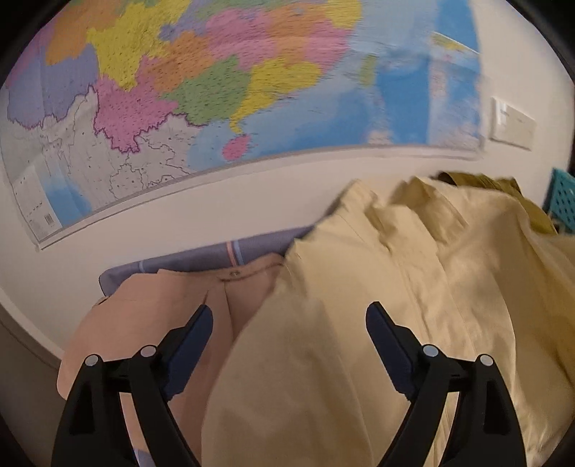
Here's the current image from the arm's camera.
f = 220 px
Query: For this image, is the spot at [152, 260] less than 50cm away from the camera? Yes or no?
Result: yes
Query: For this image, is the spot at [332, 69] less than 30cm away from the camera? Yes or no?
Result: yes
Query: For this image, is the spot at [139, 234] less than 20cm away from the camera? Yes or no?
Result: no
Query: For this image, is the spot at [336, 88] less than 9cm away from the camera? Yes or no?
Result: no
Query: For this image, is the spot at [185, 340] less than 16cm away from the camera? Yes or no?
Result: yes
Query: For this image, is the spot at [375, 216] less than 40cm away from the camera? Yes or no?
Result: yes
